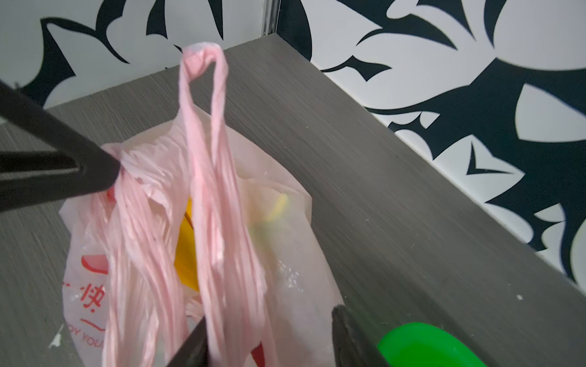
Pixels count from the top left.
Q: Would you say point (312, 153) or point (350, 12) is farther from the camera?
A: point (350, 12)
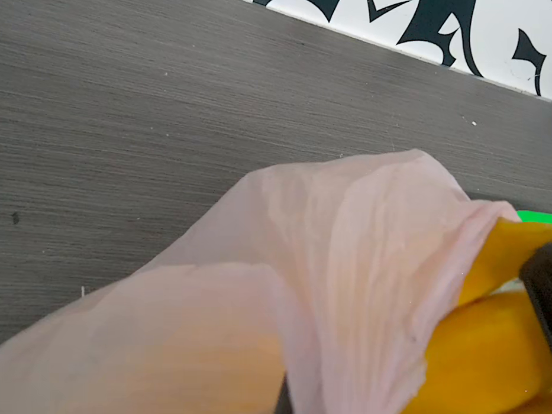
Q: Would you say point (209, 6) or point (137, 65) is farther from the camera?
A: point (209, 6)
